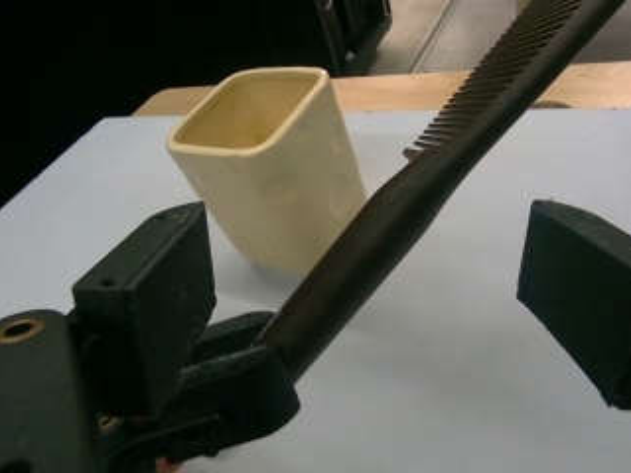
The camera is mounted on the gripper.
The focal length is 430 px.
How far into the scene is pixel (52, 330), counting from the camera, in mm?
roughly 68 millimetres

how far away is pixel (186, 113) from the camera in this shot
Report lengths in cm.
roughly 58 centimetres

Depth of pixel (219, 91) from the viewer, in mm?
roughly 280 millimetres

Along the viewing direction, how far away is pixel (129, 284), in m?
roughly 0.07 metres

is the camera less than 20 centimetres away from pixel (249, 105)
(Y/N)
N

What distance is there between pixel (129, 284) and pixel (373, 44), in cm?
roughly 198 centimetres

